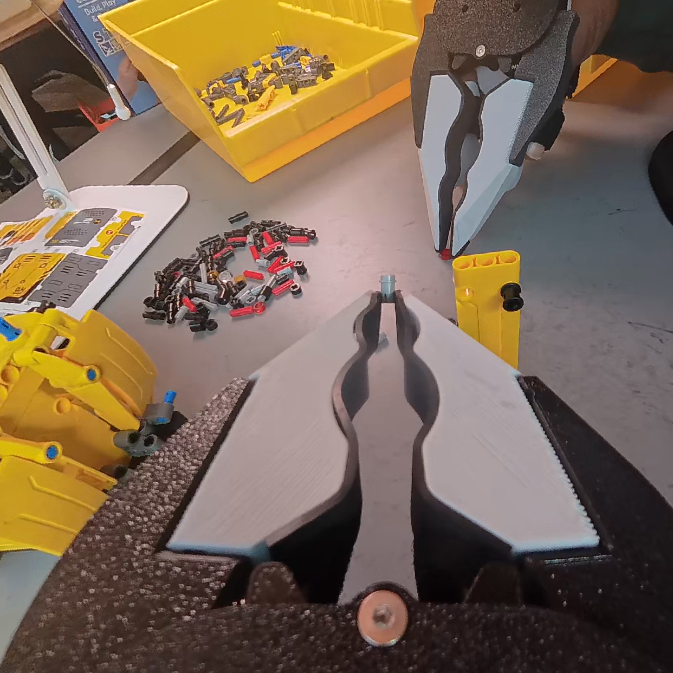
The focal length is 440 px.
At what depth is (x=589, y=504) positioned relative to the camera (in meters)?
0.064

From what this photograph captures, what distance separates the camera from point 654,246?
0.772ft

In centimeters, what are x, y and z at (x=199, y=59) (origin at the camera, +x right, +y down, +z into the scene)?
(-16.0, -34.0, 56.9)

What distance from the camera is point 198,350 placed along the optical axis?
295 mm

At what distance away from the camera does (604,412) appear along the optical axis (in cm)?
18.7

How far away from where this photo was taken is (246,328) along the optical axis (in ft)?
0.972

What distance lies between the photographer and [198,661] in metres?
0.050

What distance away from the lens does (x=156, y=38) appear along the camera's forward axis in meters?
0.539

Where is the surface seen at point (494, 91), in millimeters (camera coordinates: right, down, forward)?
(90, -135, 232)

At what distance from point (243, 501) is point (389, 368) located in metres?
0.175

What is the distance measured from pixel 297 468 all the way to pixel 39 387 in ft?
0.501

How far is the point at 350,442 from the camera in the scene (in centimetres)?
8.2

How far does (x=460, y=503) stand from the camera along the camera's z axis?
6.7cm

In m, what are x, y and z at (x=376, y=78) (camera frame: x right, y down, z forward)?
(0.040, -0.229, 0.389)
